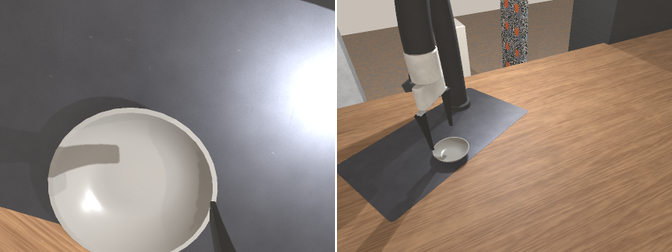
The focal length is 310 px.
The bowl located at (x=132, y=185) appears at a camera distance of 21.4 cm.
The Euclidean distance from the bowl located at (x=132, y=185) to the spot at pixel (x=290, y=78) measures 12.8 cm.
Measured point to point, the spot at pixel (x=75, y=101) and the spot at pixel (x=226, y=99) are 10.0 cm apart.
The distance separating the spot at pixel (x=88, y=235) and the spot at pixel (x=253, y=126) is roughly 13.4 cm.
